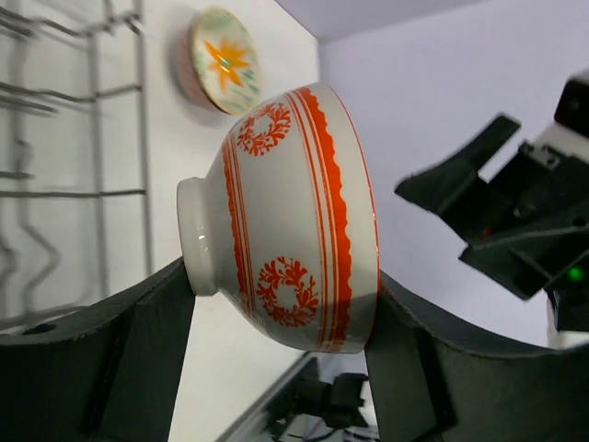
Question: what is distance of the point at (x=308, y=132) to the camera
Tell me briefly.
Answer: 11.3 centimetres from the camera.

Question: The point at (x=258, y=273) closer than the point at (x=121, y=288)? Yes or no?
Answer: Yes.

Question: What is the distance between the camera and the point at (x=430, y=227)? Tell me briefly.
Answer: Approximately 82.3 centimetres.

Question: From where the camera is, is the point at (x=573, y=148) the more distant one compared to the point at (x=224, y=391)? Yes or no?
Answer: No.

